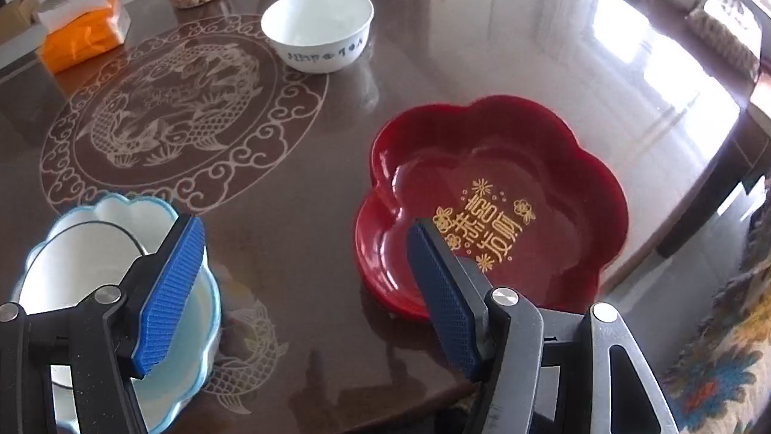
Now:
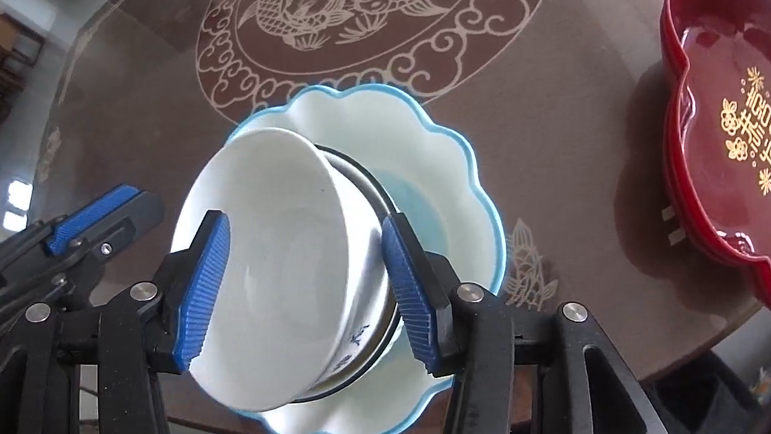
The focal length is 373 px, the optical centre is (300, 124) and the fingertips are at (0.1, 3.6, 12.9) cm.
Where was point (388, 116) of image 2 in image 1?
[157, 220]
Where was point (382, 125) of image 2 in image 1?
[154, 226]
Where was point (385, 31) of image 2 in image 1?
[179, 159]
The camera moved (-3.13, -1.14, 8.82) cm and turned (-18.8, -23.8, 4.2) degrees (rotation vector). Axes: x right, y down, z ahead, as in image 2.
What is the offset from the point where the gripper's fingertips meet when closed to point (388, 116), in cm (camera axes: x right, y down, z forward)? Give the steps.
In image 1: (157, 220)
Lens distortion: too large to triangulate
Depth by eye ≈ 17.1 cm
Right of the camera = (x - centre x) × depth / focal length = (388 - 300) × 17.1 / 373 = 4.0 cm
Down from the camera = (y - centre y) × depth / focal length = (116 - 124) × 17.1 / 373 = -0.4 cm
From the fingertips = (right, down, depth) - fingertips = (4.0, -0.4, 17.1) - (0.1, 3.6, 12.9) = (3.9, -4.0, 4.2) cm
Between the fingers? no
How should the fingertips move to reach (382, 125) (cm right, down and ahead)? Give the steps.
In image 1: (154, 226)
Lens distortion: too large to triangulate
Depth by eye ≈ 17.6 cm
Right of the camera = (x - centre x) × depth / focal length = (382 - 300) × 17.6 / 373 = 3.9 cm
Down from the camera = (y - centre y) × depth / focal length = (125 - 124) × 17.6 / 373 = 0.0 cm
From the fingertips = (right, down, depth) - fingertips = (3.9, 0.0, 17.6) - (0.1, 3.6, 12.9) = (3.8, -3.6, 4.7) cm
Between the fingers? no
